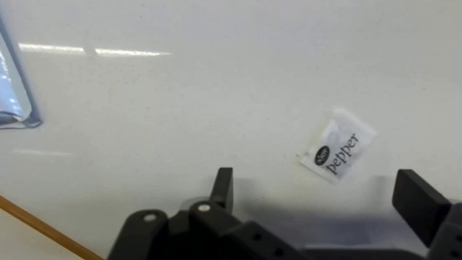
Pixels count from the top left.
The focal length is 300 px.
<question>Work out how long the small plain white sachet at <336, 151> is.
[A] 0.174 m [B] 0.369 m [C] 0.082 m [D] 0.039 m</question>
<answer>[D]</answer>
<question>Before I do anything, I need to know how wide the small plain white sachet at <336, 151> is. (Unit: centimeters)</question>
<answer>2.6 cm.</answer>
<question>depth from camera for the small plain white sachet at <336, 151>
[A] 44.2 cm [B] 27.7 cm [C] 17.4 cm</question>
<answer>[C]</answer>
